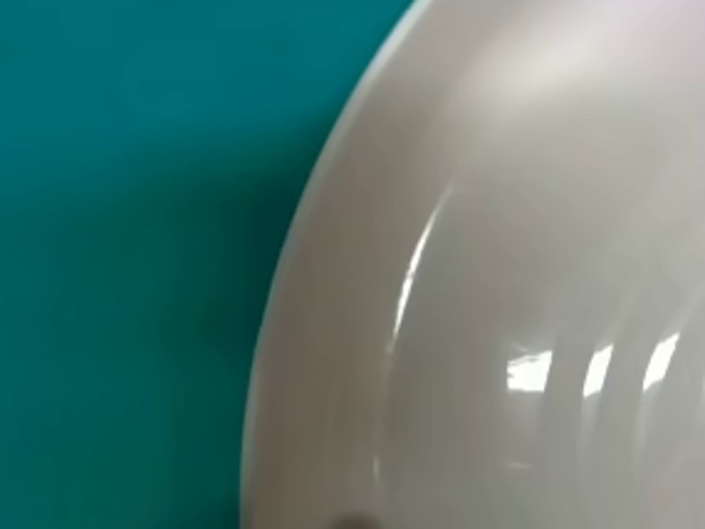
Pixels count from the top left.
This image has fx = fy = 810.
Q: What depth does the camera see the spot at pixel (382, 391) at?
A: about 4.3 inches
Q: Depth estimate for the plate @ (691, 297), please.
A: about 4.3 inches
Q: What is the depth value of the spot at pixel (246, 463)?
A: about 4.4 inches
